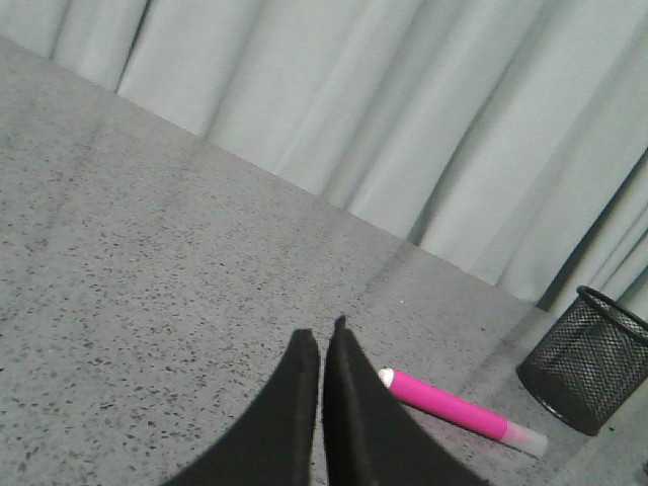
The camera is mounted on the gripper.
**Along the camera's optical axis, how much farther is the surface at (516, 95) than the surface at (307, 302)?**
0.241 meters

**The surface at (628, 184) and the surface at (485, 463): which is further from the camera?**
the surface at (628, 184)

**Between the surface at (576, 459) and the surface at (626, 241), which is further from where the shot was taken?**
the surface at (626, 241)

**How far away does the surface at (614, 135) sit from the point where this was shot?**
0.665 meters

**Q: distance between the surface at (576, 459) and the surface at (485, 463)?**
0.111 meters

